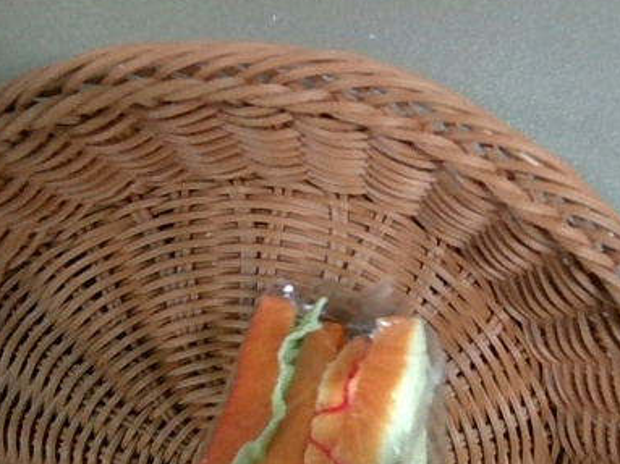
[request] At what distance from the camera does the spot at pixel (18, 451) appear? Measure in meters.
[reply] 0.225
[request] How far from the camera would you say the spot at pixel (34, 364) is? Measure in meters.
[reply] 0.221
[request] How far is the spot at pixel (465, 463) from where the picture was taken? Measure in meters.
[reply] 0.213
